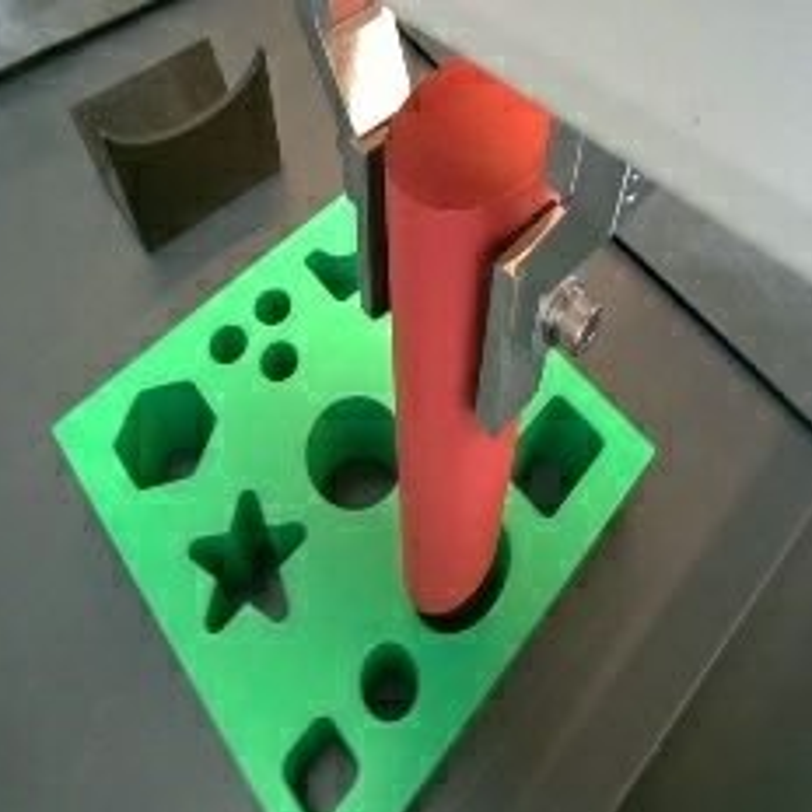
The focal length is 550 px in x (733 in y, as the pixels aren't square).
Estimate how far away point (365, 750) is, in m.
0.232
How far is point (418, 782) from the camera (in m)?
0.227
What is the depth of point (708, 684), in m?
0.287
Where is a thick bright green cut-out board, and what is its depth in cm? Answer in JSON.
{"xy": [239, 390], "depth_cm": 30.2}
